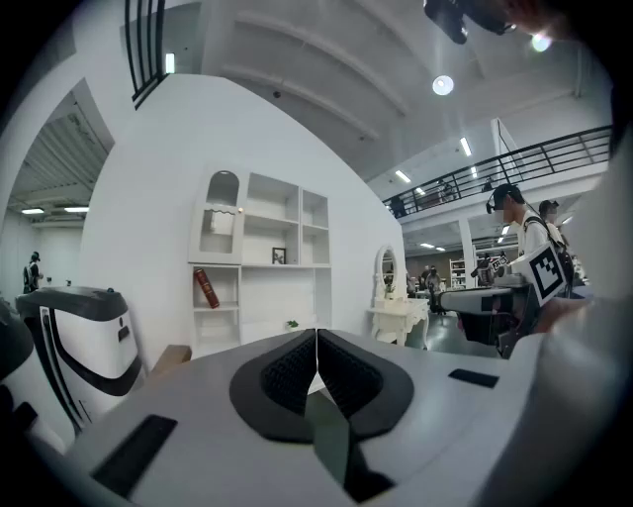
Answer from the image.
Prompt: i need the depth for the red book at [205, 288]
(Unit: meters)
Response: 0.68 metres

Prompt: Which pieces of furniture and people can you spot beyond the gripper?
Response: There is a white shelving unit, a white vanity table with a mirror, and several people, including one in a cap on the right.

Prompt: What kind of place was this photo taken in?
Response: A large indoor workspace with white walls

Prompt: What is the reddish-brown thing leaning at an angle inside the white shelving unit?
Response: It is a book with a reddish-brown cover.

